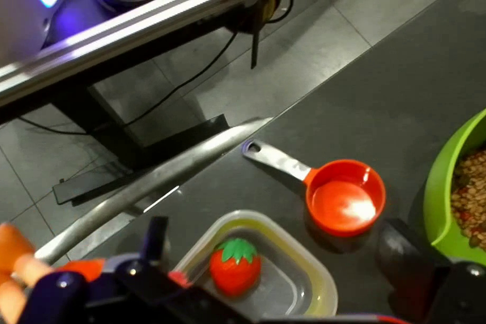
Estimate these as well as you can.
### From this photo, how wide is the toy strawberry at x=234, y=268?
44 millimetres

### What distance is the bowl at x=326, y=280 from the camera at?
285 millimetres

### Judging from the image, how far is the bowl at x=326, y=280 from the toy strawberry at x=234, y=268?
71 millimetres

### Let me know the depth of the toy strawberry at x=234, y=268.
314 millimetres

